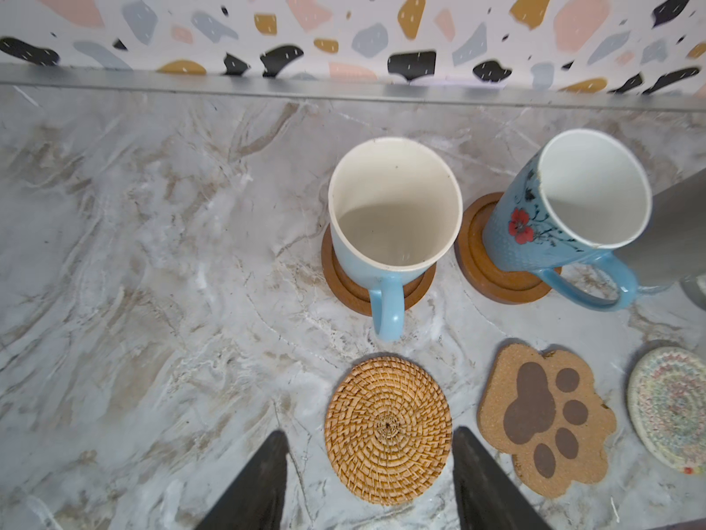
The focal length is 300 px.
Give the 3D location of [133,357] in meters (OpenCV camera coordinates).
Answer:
(-0.178, 0.071, 0.251)

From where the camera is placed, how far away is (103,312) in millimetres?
259

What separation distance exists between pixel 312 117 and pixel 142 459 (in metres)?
0.322

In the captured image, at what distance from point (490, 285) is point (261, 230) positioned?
22.1cm

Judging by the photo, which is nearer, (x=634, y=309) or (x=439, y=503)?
(x=439, y=503)

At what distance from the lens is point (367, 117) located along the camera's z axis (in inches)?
12.89

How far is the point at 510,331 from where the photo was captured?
0.274m

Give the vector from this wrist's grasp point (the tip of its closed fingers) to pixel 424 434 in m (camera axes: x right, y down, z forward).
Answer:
(0.054, 0.078, 0.147)

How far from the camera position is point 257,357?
0.839ft

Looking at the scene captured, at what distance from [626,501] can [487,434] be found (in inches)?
5.39

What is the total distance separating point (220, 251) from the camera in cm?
27.8

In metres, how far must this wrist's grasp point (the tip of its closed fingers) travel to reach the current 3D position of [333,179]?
0.134

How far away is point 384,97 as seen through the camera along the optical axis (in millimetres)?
339

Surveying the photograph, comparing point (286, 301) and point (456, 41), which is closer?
point (286, 301)

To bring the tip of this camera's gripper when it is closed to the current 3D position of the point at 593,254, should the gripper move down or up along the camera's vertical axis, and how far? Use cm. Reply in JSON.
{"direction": "up", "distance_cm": 6.0}

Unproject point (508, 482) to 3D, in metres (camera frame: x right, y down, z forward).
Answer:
(0.037, 0.049, 0.067)

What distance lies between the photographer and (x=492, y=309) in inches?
10.96

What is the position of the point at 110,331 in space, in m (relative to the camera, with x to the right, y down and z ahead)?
(-0.199, 0.051, 0.255)

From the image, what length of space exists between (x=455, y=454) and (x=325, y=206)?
241mm

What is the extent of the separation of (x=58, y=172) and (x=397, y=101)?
1.100 ft

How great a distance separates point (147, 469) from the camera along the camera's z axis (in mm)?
230

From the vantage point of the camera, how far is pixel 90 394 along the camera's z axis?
24.2 cm

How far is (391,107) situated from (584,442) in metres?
0.357

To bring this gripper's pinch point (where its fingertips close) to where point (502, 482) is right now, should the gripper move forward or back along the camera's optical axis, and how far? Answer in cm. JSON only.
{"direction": "back", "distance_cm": 2.7}
